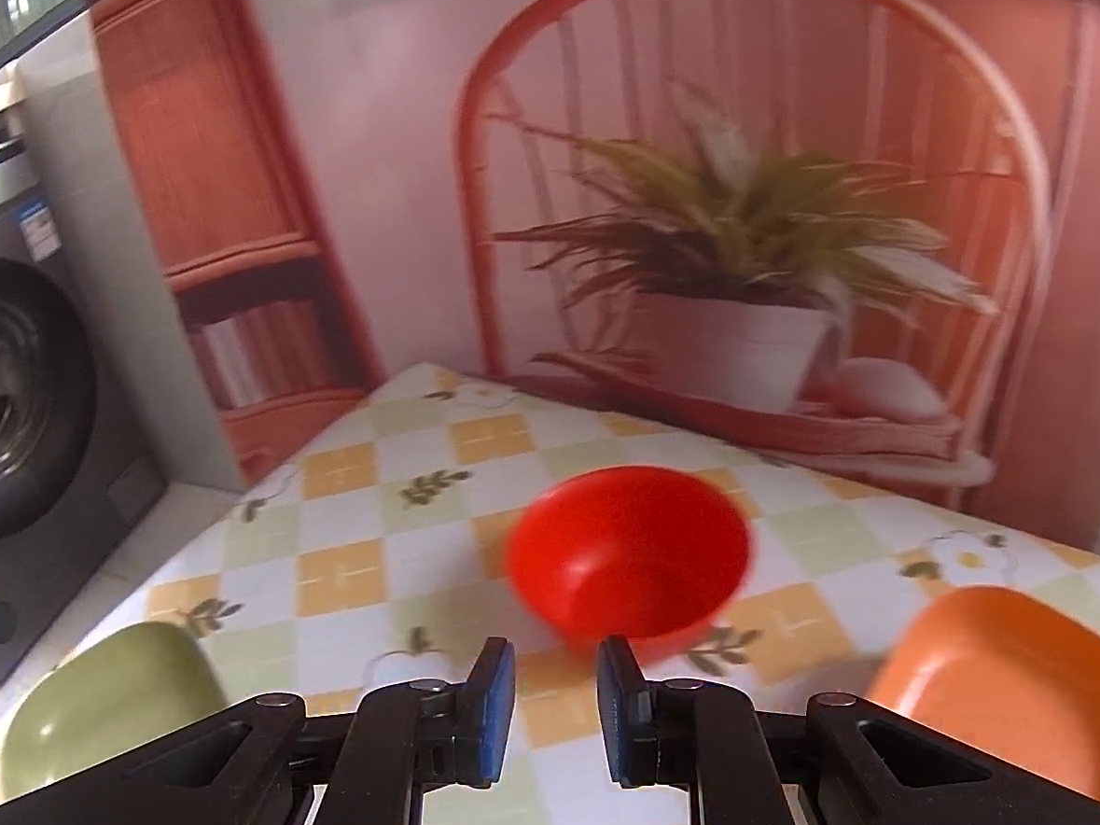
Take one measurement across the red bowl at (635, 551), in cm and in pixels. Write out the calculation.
Physical span ≈ 10.7 cm
Edge pixels: (551, 490), (710, 621)
Apparent span = sqrt((710 - 551)^2 + (621 - 490)^2) = 206 px
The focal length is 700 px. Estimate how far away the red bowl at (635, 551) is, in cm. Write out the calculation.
Depth = focal length * physical span / apparent span = 700 * 10.7 / 206 = 36.4 cm
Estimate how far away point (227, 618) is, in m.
0.385
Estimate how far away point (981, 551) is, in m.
0.362
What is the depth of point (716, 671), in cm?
32.6
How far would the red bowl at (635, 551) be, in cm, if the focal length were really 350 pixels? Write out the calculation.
Depth = focal length * physical span / apparent span = 350 * 10.7 / 206 = 18.2 cm
